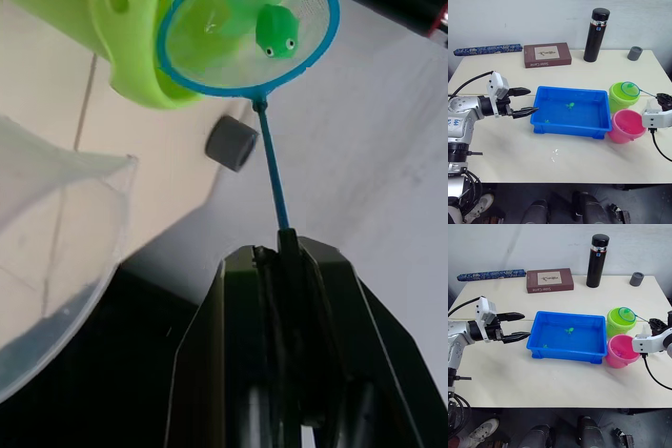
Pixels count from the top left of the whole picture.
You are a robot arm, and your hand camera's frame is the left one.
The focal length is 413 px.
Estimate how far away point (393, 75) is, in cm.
51.3
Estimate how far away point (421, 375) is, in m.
0.06
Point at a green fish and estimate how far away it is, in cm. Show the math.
Location: (272, 27)
Opposite edges: (256, 31), (298, 31)
Apparent size = 298 − 256 = 42 px
Physical size ≈ 1.6 cm
Distance from the camera = focal length × physical size / apparent size = 413 × 1.6 / 42 = 15.7 cm
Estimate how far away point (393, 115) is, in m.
0.54
